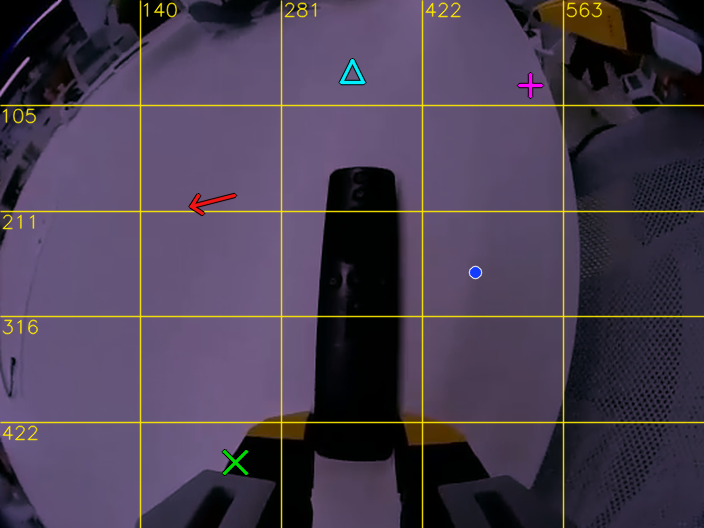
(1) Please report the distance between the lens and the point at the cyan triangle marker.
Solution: approx. 8.2 inches
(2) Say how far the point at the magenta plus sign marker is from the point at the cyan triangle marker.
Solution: approx. 7.8 inches
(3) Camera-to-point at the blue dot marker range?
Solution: approx. 5.6 inches
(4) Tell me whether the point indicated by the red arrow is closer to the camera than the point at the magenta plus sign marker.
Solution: yes
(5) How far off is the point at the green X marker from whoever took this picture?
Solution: approx. 2.4 inches
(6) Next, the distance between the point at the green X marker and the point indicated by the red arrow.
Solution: approx. 6.6 inches
